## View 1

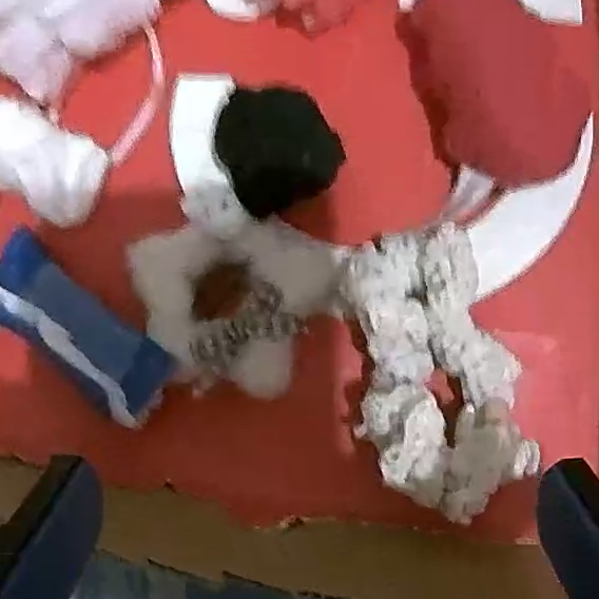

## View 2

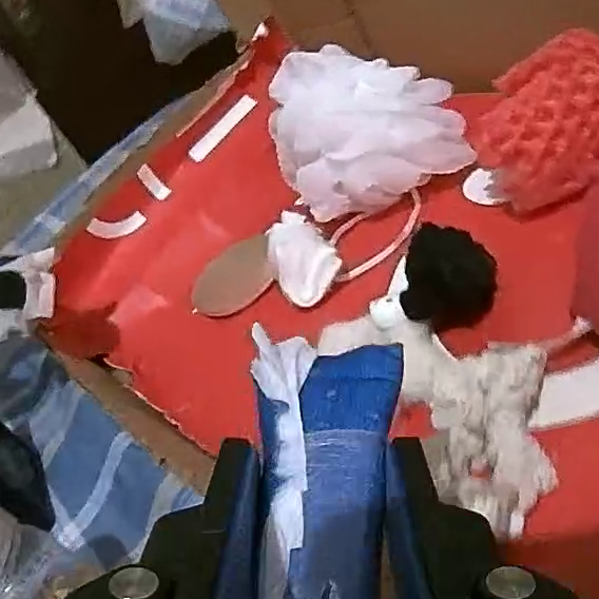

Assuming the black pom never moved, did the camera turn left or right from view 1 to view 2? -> Left
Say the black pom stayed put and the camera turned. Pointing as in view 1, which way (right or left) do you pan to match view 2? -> Left
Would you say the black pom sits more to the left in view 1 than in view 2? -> Yes
